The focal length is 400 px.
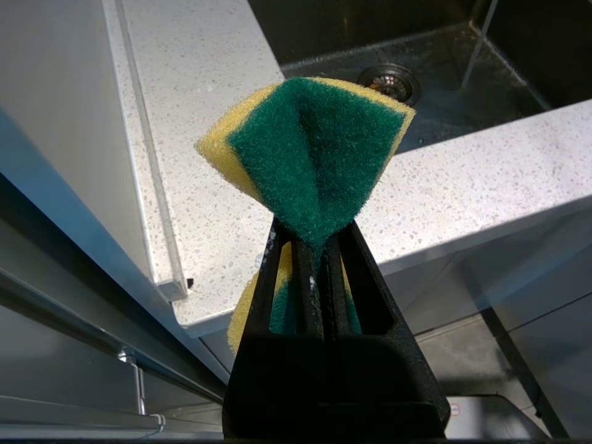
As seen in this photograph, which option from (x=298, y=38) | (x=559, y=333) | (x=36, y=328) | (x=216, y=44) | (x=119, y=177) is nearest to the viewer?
(x=36, y=328)

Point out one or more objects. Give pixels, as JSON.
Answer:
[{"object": "green-and-yellow sponge", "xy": [314, 142]}]

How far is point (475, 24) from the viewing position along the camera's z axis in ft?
2.69

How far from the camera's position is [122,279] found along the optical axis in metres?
0.25

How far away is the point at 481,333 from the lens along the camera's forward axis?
1177mm

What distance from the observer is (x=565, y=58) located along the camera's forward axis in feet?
2.21

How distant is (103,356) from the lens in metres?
0.28

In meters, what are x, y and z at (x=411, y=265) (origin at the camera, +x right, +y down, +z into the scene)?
(0.107, 0.041, 0.377)

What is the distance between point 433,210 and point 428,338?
0.92 metres

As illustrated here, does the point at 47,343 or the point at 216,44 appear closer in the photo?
the point at 47,343

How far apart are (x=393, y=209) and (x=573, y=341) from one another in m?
0.75

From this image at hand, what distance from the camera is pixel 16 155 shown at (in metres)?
0.15

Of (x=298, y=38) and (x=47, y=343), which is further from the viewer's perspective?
(x=298, y=38)

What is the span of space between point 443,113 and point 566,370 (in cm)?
65.0

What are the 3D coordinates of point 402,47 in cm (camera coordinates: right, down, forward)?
(20.8, -34.2, 80.0)

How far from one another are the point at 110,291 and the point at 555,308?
0.92 metres

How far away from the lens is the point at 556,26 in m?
0.67

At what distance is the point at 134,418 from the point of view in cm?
30.7
